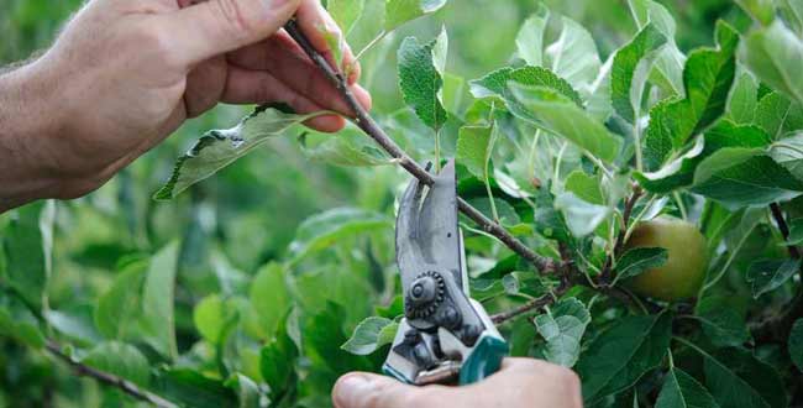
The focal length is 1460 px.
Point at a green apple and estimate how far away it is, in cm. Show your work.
Pixel: (677, 262)
Opposite edges: (668, 216), (671, 301)
Size in the image = √((671 - 668)² + (301 - 216)²) = 85 px
Actual size ≈ 5.0 cm
Distance from the camera = focal length · actual size / size in the image = 1460 · 5.0 / 85 = 85.9 cm
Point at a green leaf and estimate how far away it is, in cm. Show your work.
Pixel: (226, 147)
Opposite edges: (153, 195), (319, 113)
Size in the image = √((319 - 153)² + (195 - 113)²) = 185 px
Actual size ≈ 10.5 cm
Distance from the camera = focal length · actual size / size in the image = 1460 · 10.5 / 185 = 82.9 cm
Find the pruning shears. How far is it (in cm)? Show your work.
Pixel: (437, 294)
Opposite edges: (415, 178), (450, 381)
Size in the image = √((450 - 415)² + (381 - 178)²) = 206 px
Actual size ≈ 11.3 cm
Distance from the camera = focal length · actual size / size in the image = 1460 · 11.3 / 206 = 80.1 cm
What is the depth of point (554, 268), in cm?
85.2
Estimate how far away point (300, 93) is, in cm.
91.2
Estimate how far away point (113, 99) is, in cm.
86.8
